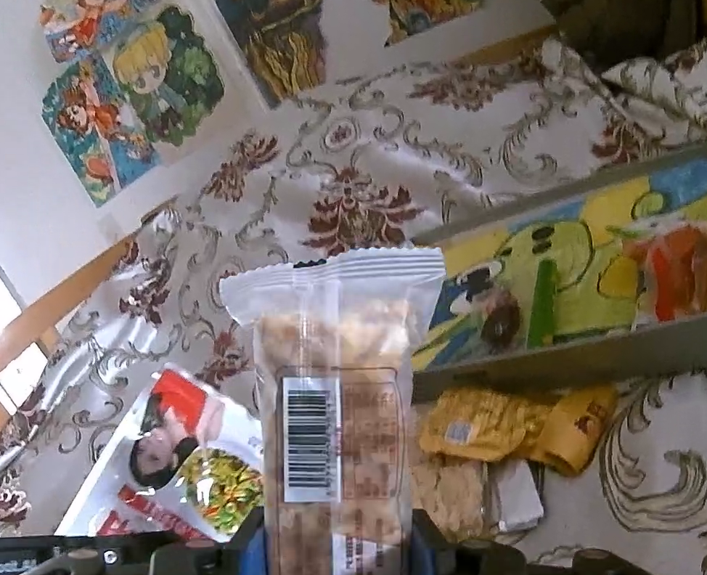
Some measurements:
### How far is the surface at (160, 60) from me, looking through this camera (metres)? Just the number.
1.177

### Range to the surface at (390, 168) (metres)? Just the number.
0.695

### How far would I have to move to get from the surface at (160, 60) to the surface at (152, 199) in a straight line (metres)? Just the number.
0.365

